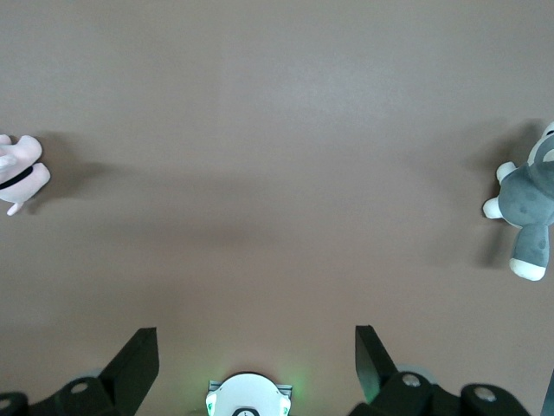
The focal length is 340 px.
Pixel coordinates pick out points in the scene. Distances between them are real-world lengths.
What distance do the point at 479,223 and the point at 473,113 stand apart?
0.710 feet

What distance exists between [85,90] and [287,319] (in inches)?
23.25

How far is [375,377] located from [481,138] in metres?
0.647

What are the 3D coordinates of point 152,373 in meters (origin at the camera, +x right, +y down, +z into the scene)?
(-0.054, 0.070, 0.143)

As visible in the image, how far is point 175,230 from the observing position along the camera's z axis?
0.662 meters

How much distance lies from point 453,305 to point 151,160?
2.244ft

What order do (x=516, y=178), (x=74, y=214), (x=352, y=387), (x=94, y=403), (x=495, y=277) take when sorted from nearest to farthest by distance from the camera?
(x=94, y=403) → (x=516, y=178) → (x=74, y=214) → (x=495, y=277) → (x=352, y=387)

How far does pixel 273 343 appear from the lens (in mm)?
725

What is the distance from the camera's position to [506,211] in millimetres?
612

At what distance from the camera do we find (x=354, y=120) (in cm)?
61.7

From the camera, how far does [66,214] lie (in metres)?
0.652

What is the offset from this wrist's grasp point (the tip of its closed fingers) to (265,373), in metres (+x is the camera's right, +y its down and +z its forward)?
(-0.020, 0.307, 0.580)

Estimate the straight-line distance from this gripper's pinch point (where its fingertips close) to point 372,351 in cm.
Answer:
6.1

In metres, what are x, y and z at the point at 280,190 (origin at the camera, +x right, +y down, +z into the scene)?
(0.002, -0.037, 0.646)

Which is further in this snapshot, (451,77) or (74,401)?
(451,77)

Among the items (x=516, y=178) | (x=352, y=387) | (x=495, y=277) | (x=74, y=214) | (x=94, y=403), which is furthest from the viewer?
(x=352, y=387)

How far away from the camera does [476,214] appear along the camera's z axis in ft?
2.174

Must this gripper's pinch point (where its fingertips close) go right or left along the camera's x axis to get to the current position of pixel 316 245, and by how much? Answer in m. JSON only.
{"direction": "right", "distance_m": 0.086}

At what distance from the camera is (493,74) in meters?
0.600

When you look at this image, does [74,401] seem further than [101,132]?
No

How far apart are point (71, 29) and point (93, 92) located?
107 mm

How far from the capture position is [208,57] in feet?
1.929

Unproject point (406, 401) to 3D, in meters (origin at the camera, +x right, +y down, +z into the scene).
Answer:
(0.036, 0.055, 0.094)

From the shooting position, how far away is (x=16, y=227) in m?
0.657

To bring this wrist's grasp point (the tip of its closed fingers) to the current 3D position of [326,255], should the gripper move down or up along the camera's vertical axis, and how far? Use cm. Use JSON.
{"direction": "down", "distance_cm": 3.3}

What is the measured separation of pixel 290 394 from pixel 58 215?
62.4 centimetres

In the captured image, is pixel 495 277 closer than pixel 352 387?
Yes
